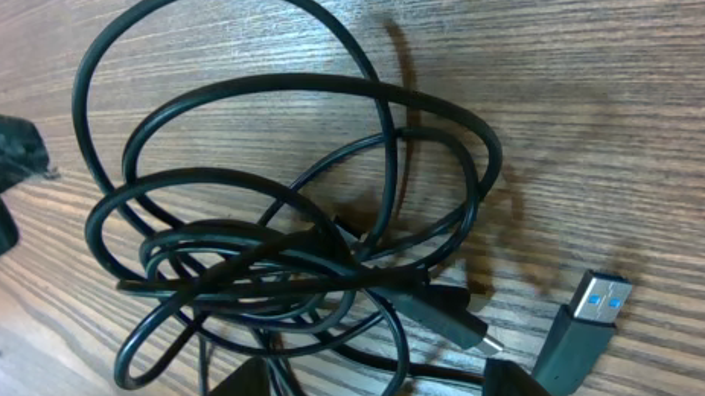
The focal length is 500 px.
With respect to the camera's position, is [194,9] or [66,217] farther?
[66,217]

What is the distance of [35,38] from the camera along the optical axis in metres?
0.32

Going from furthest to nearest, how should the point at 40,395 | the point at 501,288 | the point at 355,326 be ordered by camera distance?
the point at 40,395, the point at 355,326, the point at 501,288

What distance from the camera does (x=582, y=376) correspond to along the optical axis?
132 mm

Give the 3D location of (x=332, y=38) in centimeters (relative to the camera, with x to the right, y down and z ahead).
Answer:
(-0.7, -5.6, 17.4)

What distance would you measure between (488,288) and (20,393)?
0.48 metres

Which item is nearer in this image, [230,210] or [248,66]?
[248,66]

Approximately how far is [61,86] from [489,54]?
0.898ft

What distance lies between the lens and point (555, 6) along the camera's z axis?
127 millimetres

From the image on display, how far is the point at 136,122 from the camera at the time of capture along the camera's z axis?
262mm

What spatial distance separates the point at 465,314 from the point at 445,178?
0.147ft

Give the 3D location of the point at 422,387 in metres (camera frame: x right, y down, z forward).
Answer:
(0.025, 0.067, 0.173)

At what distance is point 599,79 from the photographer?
0.403 ft

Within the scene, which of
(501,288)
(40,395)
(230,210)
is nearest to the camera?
(501,288)

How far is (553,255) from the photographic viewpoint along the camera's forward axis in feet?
0.45

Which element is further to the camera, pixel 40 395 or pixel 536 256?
pixel 40 395

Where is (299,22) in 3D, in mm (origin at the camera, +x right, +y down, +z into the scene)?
(-19, -64, 183)

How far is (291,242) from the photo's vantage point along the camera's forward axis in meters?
0.13

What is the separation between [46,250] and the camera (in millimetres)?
364

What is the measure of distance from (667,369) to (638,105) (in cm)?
6.9

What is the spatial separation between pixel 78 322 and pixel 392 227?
0.28 m

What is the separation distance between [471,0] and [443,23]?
0.01 metres

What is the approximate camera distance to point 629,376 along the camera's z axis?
12.9cm
